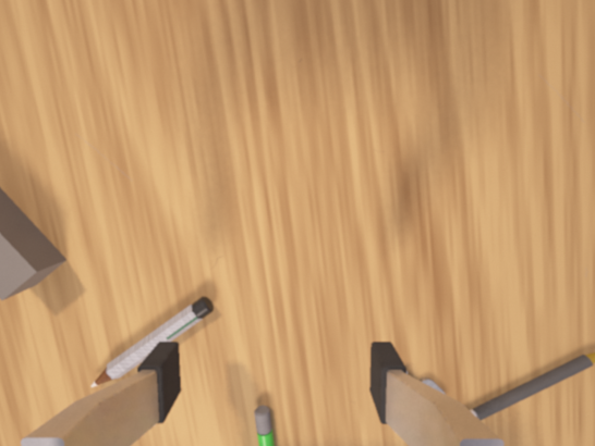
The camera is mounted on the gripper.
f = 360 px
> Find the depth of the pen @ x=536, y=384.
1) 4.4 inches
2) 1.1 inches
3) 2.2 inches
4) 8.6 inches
4
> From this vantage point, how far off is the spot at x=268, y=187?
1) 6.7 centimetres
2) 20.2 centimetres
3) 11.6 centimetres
2
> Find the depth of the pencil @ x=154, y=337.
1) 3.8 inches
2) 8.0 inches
2
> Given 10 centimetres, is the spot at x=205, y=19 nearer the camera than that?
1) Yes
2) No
2
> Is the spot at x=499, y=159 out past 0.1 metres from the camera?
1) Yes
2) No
1
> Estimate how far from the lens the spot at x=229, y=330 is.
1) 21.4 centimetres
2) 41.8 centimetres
1
